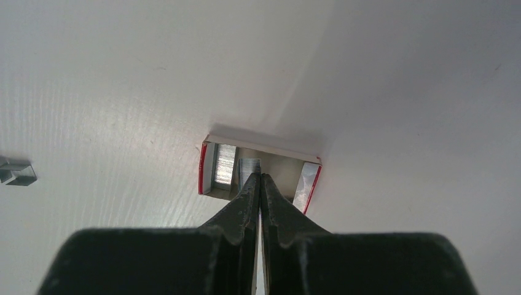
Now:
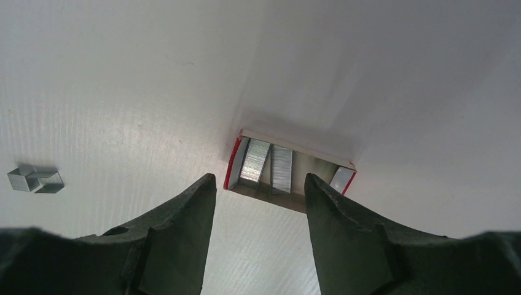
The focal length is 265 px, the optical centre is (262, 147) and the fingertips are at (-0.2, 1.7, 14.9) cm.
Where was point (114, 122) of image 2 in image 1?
[87, 120]
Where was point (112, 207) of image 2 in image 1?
[85, 202]
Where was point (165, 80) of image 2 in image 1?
[137, 83]
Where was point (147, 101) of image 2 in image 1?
[120, 102]
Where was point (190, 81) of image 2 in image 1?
[161, 86]
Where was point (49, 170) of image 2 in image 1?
[22, 162]
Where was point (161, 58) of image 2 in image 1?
[134, 62]
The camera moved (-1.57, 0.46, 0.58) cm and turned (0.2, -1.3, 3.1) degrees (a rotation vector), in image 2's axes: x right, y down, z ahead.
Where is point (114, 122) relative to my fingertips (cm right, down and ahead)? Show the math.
Same point in image 1: (87, 120)
Lens distortion: small
With the camera's turn undone = (87, 120) rotated by (-0.2, 1.3, -3.1) degrees = (94, 131)
Shift in x = 94 - 114 = -20 px
Pixels from centre = 94 - 262 = -168 px
Depth = (focal length · move right - pixels from centre · move ahead) / shift = (265 · (-1.57) - (-168) · 0.58) / (-20) = (-416.05 - (-97.44)) / (-20) = -318.61 / (-20) = 15.9 cm
Right of the camera = (x - centre x) · depth / focal length = (114 - 262) · 15.9 / 265 = -8.9 cm
Down from the camera = (y - centre y) · depth / focal length = (122 - 147) · 15.9 / 265 = -1.5 cm
From the fingertips = (right, down, depth) - fingertips = (-8.9, -1.5, 15.9) - (-0.2, 1.7, 14.9) = (-8.7, -3.2, 1.0) cm
If I closed now, would that point be between the fingertips? no
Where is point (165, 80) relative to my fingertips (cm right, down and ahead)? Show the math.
Same point in image 1: (137, 83)
Lens distortion: small
With the camera's turn undone = (137, 83) rotated by (-0.2, 1.3, -3.1) degrees = (141, 91)
Shift in x = 141 - 165 = -24 px
Pixels from centre = 141 - 262 = -121 px
Depth = (focal length · move right - pixels from centre · move ahead) / shift = (265 · (-1.57) - (-121) · 0.58) / (-24) = (-416.05 - (-70.18)) / (-24) = -345.87 / (-24) = 14.4 cm
Right of the camera = (x - centre x) · depth / focal length = (165 - 262) · 14.4 / 265 = -5.3 cm
Down from the camera = (y - centre y) · depth / focal length = (80 - 147) · 14.4 / 265 = -3.6 cm
From the fingertips = (right, down, depth) - fingertips = (-5.3, -3.6, 14.4) - (-0.2, 1.7, 14.9) = (-5.1, -5.3, -0.5) cm
If I closed now, would that point be between the fingertips? no
